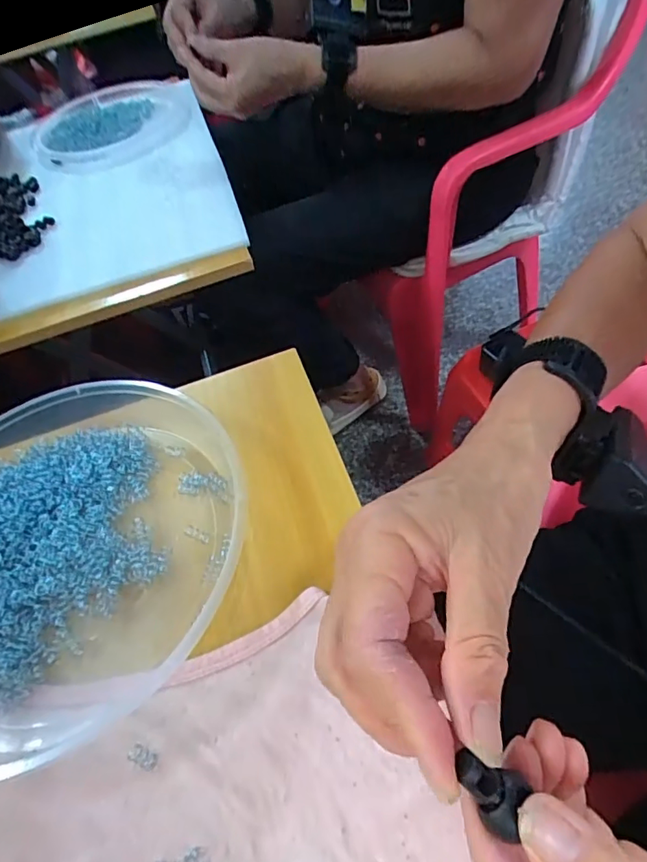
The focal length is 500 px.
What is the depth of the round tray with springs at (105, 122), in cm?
78.5
